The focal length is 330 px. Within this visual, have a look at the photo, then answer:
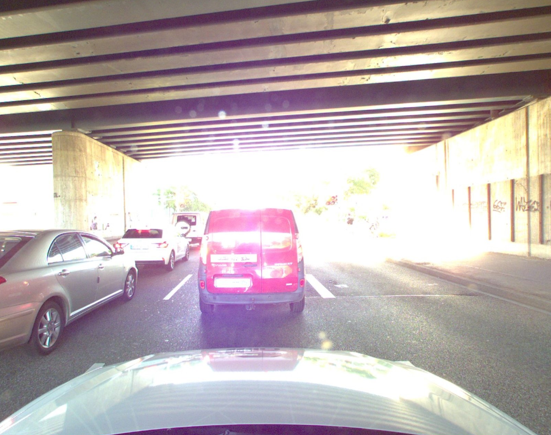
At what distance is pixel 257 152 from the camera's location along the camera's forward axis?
19.1 meters

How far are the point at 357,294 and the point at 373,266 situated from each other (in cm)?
413

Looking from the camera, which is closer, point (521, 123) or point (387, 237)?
point (521, 123)

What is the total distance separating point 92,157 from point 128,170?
12.6 ft

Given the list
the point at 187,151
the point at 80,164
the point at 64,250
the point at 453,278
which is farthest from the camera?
the point at 187,151

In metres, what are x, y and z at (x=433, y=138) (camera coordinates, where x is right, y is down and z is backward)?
(7.74, -3.85, -17.42)

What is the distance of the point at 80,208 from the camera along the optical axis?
39.4ft

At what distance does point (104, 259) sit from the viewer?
5229mm

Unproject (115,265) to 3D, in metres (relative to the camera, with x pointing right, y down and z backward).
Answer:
(-2.80, 0.82, -5.57)

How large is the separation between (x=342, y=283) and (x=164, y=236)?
545cm

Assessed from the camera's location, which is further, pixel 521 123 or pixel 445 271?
pixel 521 123

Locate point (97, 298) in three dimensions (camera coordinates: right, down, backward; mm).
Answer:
(-2779, 1237, -4939)

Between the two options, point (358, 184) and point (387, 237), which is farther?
point (358, 184)

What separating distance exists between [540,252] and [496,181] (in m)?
2.86

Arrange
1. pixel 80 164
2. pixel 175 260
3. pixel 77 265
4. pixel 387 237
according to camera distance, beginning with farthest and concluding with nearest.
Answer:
pixel 387 237, pixel 80 164, pixel 175 260, pixel 77 265

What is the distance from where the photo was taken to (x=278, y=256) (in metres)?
5.21

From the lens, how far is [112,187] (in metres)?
14.8

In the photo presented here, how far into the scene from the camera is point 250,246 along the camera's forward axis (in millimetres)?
5156

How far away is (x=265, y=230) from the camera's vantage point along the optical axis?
17.1 ft

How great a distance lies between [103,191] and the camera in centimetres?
1380

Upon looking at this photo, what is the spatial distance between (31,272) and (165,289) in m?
4.06

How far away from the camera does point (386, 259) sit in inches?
490

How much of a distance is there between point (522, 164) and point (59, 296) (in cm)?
1286
